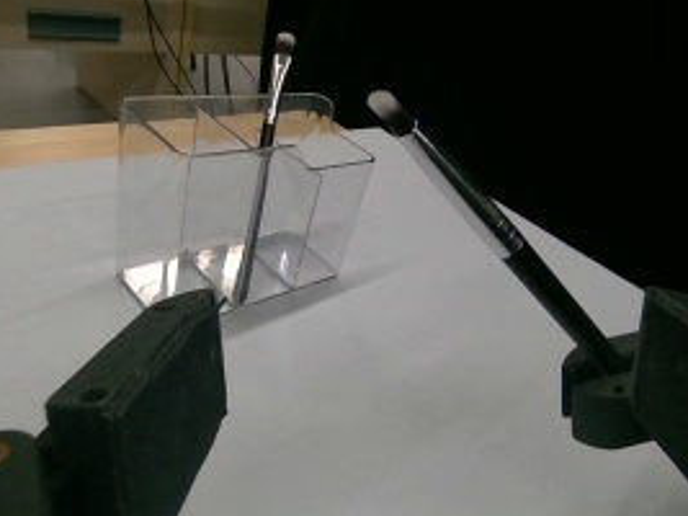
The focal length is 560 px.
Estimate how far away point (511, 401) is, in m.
0.321
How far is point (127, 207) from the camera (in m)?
0.280
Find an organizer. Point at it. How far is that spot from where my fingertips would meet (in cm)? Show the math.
Where the fingertips would meet: at (419, 325), depth ≈ 11.4 cm
Organizer: at (199, 174), depth ≈ 24.2 cm
Forward = object depth - fingertip depth = 24.2 - 11.4 = 12.8 cm
Right of the fingertips ≈ -8.4 cm
Down from the fingertips ≈ -5.7 cm
Distance = √(forward² + right² + down²) = √(12.8² + (-8.4)² + (-5.7)²) = 16.3 cm
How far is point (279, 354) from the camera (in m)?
0.300
